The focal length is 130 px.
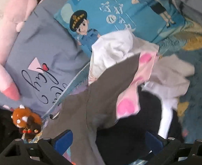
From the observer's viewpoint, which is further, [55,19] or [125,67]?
[55,19]

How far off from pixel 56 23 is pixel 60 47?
0.119m

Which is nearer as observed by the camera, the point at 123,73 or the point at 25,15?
the point at 123,73

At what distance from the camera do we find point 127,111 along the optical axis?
14.8cm

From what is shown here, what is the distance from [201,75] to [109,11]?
33.3cm

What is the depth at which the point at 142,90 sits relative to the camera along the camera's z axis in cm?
18.3

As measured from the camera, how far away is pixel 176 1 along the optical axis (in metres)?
0.311

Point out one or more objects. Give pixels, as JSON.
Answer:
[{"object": "grey shirt", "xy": [91, 101]}]

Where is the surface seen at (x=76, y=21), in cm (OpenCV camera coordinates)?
(-9.6, -23.6, 45.3)

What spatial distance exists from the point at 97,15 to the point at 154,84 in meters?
0.324

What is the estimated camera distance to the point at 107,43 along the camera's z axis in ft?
1.095

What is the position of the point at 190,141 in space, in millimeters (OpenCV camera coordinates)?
(139, 86, 150)

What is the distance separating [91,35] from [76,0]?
0.547ft

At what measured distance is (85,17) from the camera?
16.86 inches

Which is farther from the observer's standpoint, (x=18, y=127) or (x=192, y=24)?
(x=18, y=127)

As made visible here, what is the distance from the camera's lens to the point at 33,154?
0.072 meters

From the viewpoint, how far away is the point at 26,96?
2.564 feet

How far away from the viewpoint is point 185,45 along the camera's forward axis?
28.8 cm
